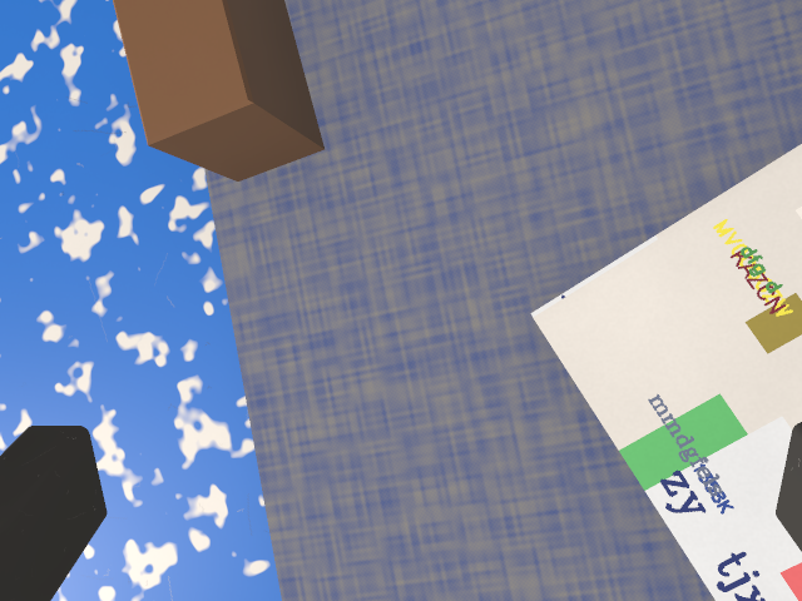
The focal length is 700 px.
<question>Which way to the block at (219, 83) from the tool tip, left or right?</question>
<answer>It's left for the block at (219, 83).</answer>
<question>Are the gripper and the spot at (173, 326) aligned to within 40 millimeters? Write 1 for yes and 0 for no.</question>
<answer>0</answer>
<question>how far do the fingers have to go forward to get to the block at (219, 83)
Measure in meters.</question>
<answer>0.057 meters from the fingertips.</answer>
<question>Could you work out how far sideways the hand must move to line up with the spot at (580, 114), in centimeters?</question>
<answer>It comes to 3.2 centimeters right.</answer>
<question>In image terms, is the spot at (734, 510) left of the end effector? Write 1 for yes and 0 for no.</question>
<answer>0</answer>
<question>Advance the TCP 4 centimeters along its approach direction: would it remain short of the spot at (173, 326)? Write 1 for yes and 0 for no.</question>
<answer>1</answer>
